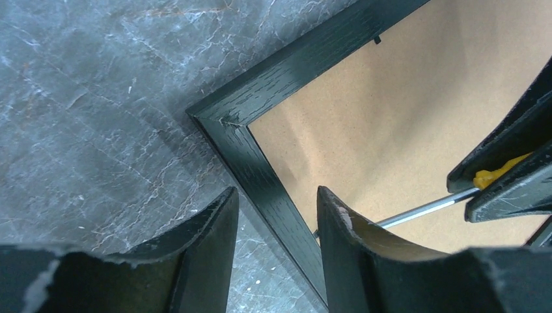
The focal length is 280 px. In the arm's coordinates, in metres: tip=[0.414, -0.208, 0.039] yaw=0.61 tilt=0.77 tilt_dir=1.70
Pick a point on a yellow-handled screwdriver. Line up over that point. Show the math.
Yellow-handled screwdriver: pixel (485, 176)
Spot straight below the gripper: (273, 189)
Offset right in the image ≈ 0.101 m
Offset up in the image ≈ 0.009 m
Image right, in the arm's axes = (cos(yaw), sin(yaw)) = (cos(0.61), sin(0.61)) = (0.820, 0.573)
Image up, in the arm's axes = (-sin(yaw), cos(yaw)) = (-0.573, 0.820)
Move = offset right × image right + offset up × image up = 0.101 × (0.820, 0.573) + 0.009 × (-0.573, 0.820) = (0.078, 0.065) m
New position = tip + move = (0.414, -0.208) + (0.078, 0.065) = (0.492, -0.143) m
Distance to move = √(0.078² + 0.065²) = 0.102 m
Already lined up (within 0.02 m)? 0.102 ≥ 0.02, so no
